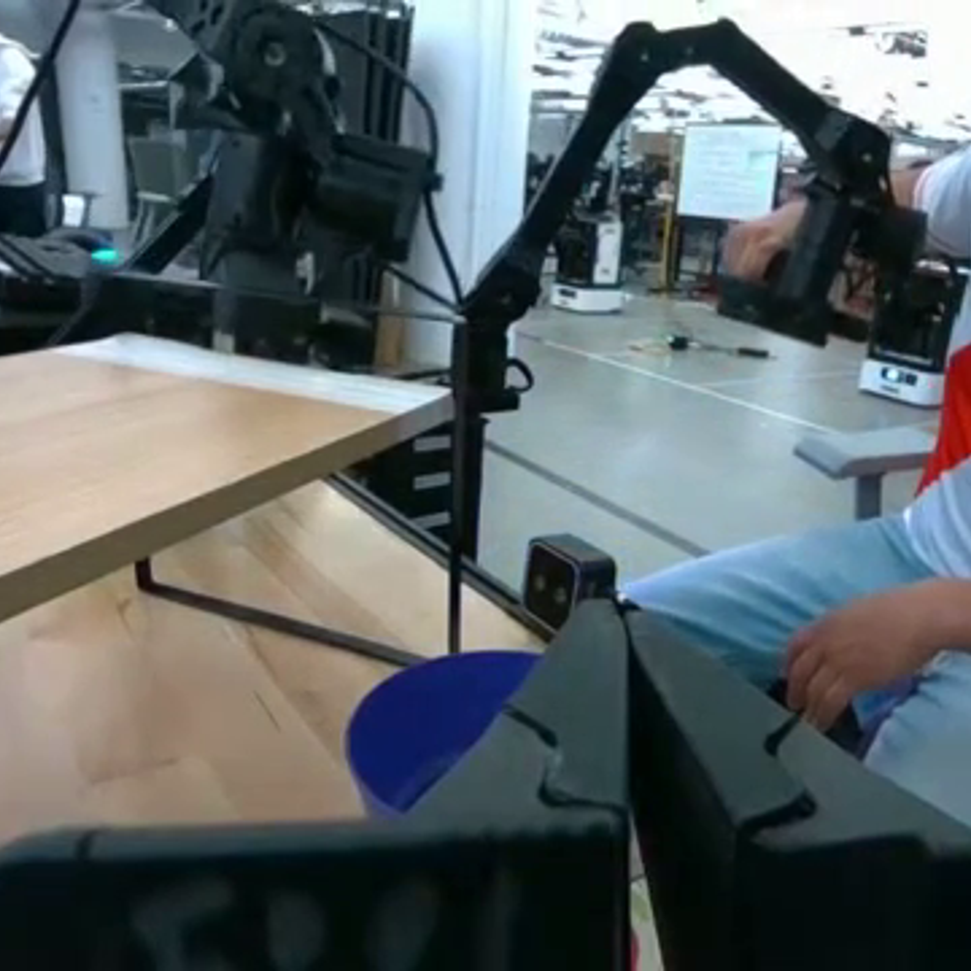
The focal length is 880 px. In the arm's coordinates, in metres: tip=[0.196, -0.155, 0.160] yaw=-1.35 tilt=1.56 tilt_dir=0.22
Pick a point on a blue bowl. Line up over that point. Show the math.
Blue bowl: at (427, 713)
Where the gripper would land: (589, 947)
Offset right in the picture ≈ -0.047 m
Offset up in the picture ≈ 0.195 m
Picture right, in the arm's axes = (cos(yaw), sin(yaw)) = (cos(-1.35), sin(-1.35)) = (0.219, -0.976)
Picture up, in the arm's axes = (-sin(yaw), cos(yaw)) = (0.976, 0.219)
Move = offset right · picture right + offset up · picture up = -0.047 · (0.219, -0.976) + 0.195 · (0.976, 0.219) = (0.180, 0.089) m
Goal = tip + move = (0.196, -0.155) + (0.180, 0.089) = (0.376, -0.066) m
Distance to move = √(0.180² + 0.089²) = 0.201 m
Lined up before moving (within 0.02 m)? 0.201 ≥ 0.02, so no
